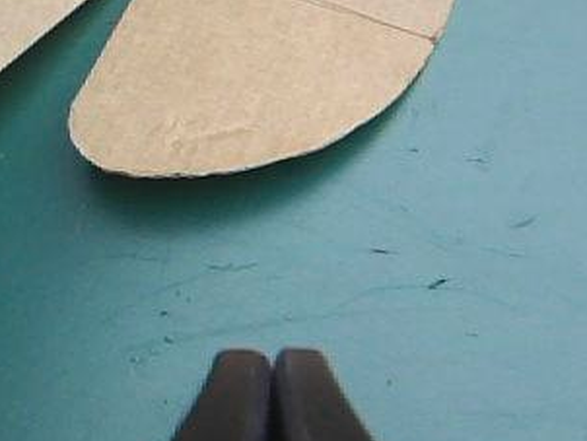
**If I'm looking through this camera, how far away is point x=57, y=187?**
That's 10.4 in.

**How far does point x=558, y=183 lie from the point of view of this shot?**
Approximately 10.4 in.

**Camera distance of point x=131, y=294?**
10.0 in or so.

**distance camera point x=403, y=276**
The depth is 10.0 in.

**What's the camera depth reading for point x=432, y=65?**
I'd estimate 11.0 in.

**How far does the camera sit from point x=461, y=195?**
Maybe 10.4 in.

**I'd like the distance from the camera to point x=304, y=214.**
Point x=304, y=214 sits about 10.3 in away.

